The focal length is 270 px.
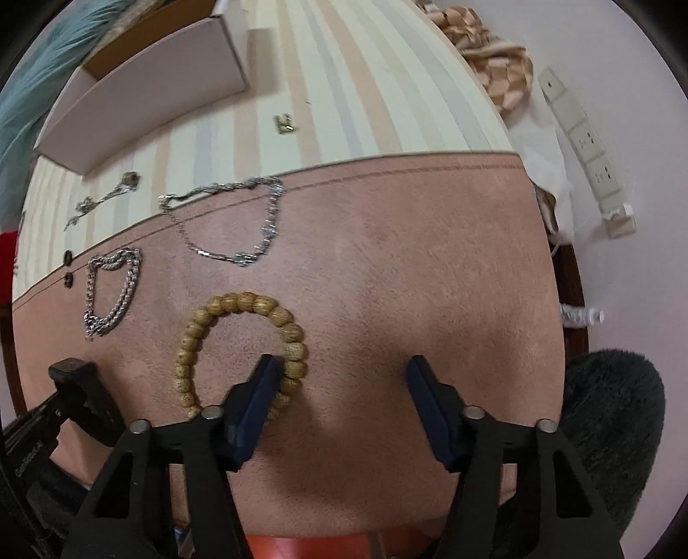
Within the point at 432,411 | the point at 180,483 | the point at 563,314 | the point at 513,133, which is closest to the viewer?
the point at 432,411

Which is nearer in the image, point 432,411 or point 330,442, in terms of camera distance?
point 432,411

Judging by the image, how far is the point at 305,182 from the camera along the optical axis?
132 mm

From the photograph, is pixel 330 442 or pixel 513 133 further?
pixel 513 133

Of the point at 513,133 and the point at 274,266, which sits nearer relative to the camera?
the point at 274,266

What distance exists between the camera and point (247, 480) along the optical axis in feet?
0.386

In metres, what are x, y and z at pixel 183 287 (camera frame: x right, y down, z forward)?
(-0.087, -0.003, 0.127)

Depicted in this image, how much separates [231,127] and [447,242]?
0.150 metres

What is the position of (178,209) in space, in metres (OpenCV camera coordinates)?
(-0.098, -0.050, 0.131)

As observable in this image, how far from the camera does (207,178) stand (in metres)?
0.133

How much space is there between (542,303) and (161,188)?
24.9 cm

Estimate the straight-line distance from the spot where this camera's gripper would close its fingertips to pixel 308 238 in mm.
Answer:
66

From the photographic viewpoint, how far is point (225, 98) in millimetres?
138

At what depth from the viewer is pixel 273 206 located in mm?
130

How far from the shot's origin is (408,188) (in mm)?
131

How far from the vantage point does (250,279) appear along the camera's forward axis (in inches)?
5.02

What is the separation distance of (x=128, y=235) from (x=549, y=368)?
28.3 cm

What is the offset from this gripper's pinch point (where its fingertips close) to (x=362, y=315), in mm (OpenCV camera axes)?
(9, -25, -3)

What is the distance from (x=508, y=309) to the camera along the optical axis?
0.126 meters

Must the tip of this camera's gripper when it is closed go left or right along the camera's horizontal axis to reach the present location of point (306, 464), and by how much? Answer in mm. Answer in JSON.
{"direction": "left", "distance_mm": 20}

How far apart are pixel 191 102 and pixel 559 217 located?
60.6 cm

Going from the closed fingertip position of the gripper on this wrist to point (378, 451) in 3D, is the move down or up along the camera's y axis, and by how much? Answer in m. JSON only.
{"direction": "down", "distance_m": 0.047}

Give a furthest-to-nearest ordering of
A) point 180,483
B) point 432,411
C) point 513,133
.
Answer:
1. point 513,133
2. point 180,483
3. point 432,411

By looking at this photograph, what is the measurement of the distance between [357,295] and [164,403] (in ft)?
0.426

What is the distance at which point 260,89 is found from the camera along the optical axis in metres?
0.139

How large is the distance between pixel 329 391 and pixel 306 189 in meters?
0.103

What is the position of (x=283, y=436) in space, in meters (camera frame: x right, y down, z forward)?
(-0.031, 0.075, 0.121)
